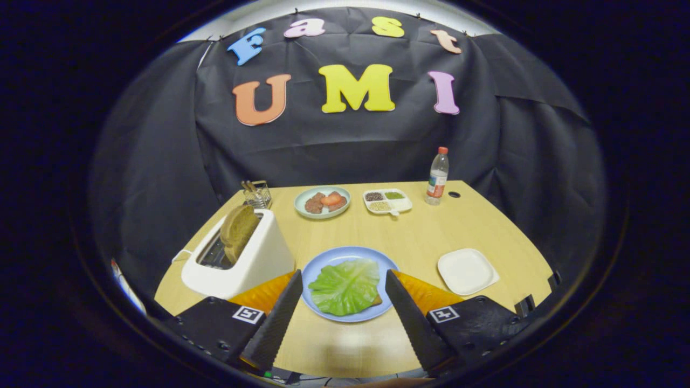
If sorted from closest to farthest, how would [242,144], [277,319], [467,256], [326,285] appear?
1. [277,319]
2. [326,285]
3. [467,256]
4. [242,144]

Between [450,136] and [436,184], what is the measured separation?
0.496 metres

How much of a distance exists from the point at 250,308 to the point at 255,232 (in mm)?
200

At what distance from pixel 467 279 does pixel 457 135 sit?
2.861ft

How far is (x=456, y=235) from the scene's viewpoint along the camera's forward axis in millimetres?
429

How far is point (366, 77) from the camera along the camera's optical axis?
2.119 ft

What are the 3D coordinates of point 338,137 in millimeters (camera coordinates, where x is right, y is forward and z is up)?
(-57, 797, 337)

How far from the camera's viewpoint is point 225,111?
61.7cm

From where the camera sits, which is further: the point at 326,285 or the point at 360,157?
the point at 360,157

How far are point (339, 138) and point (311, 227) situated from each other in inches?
20.77

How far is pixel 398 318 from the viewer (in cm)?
22.7

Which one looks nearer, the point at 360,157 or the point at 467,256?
the point at 467,256

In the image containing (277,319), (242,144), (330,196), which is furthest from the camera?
(242,144)

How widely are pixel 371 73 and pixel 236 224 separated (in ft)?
2.957

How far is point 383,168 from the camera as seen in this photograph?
34.95 inches

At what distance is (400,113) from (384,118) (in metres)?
0.090

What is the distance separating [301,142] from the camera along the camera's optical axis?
2.583ft

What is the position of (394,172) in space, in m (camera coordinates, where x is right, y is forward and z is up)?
(0.240, 0.903, 0.156)

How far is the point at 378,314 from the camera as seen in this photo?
0.732 feet

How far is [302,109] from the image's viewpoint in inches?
27.98

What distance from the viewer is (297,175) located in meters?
0.863

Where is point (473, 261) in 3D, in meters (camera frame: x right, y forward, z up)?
(0.303, 0.318, -0.180)

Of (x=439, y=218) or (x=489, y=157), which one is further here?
(x=489, y=157)
